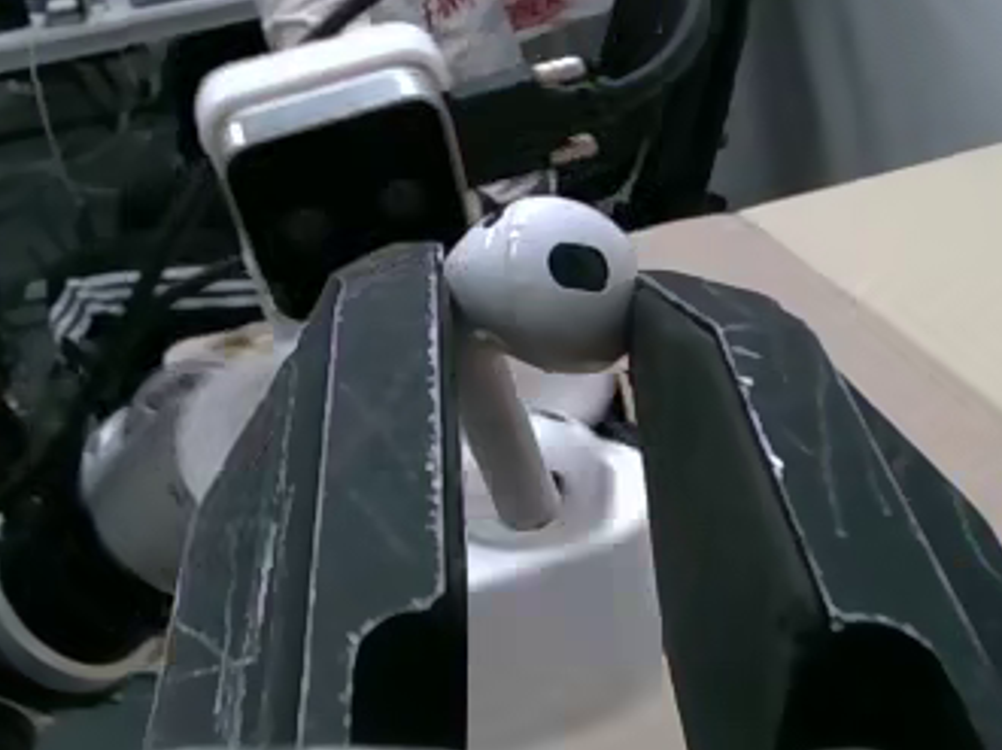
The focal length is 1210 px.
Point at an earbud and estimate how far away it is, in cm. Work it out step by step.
Pixel: (545, 274)
Edge pixels: (541, 198), (541, 368)
Size in pixels = 368 - 198 = 170 px
True size ≈ 1.4 cm
Distance = focal length * true size / size in pixels = 1210 * 1.4 / 170 = 10.0 cm
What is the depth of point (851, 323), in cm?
64.5
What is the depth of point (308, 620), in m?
0.059
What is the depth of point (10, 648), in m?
0.333
